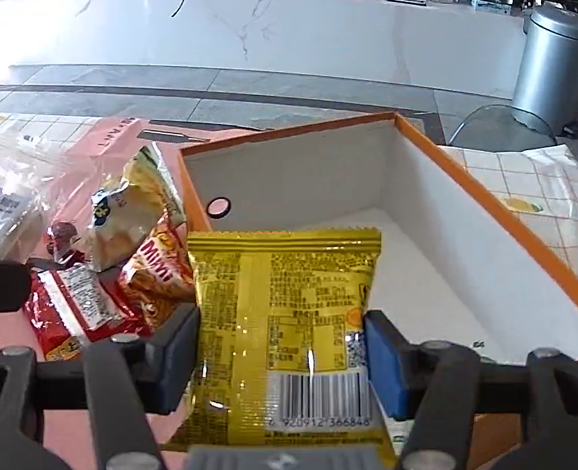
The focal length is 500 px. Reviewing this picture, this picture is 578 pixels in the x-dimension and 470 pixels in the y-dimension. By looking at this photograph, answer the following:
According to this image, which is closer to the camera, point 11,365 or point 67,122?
point 11,365

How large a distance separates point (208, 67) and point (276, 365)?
6.116 feet

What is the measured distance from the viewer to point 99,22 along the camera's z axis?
1766mm

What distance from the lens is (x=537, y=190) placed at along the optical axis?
0.592m

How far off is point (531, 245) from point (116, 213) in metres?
0.363

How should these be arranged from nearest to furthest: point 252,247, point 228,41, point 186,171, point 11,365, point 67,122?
1. point 11,365
2. point 252,247
3. point 186,171
4. point 67,122
5. point 228,41

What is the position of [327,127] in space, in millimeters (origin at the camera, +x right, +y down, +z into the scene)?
(35, -98, 455)

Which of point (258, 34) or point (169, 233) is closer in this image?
point (169, 233)

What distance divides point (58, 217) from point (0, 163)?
0.169 meters

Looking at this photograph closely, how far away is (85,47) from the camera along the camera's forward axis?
1.843 meters

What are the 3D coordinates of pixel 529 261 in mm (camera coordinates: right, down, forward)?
(180, 22, 348)

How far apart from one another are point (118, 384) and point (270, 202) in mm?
408

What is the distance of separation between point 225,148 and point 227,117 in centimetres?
120.0

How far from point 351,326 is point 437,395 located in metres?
0.064

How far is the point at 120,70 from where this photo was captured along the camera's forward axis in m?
1.854

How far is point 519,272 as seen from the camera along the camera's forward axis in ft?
1.187

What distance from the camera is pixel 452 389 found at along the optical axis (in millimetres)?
81

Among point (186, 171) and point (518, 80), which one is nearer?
point (186, 171)

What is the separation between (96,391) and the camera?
0.079 meters

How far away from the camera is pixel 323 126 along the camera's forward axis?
1.488ft

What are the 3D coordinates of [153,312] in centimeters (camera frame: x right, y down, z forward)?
(-11.0, 6.3, 39.9)

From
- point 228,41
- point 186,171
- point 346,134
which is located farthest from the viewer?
point 228,41

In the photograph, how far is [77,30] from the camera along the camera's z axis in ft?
5.906
